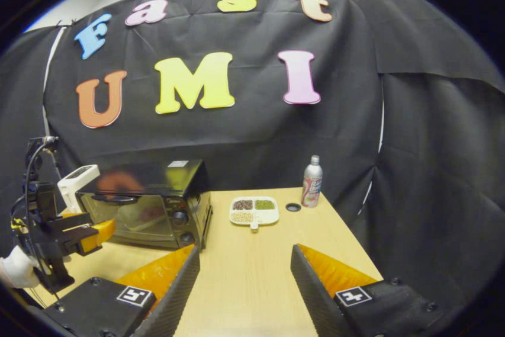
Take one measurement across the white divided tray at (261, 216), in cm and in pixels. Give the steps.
True span: about 15.9 cm
Edge pixels: (230, 212), (278, 212)
Span in the image = 278 - 230 = 48 px
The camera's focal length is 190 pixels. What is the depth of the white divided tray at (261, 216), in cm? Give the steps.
Depth = focal length * true span / span in the image = 190 * 15.9 / 48 = 62.9 cm
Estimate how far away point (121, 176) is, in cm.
47.9
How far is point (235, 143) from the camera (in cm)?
77.6
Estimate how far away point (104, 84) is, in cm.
62.2
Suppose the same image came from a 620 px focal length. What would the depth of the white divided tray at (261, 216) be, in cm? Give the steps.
Depth = focal length * true span / span in the image = 620 * 15.9 / 48 = 205.4 cm
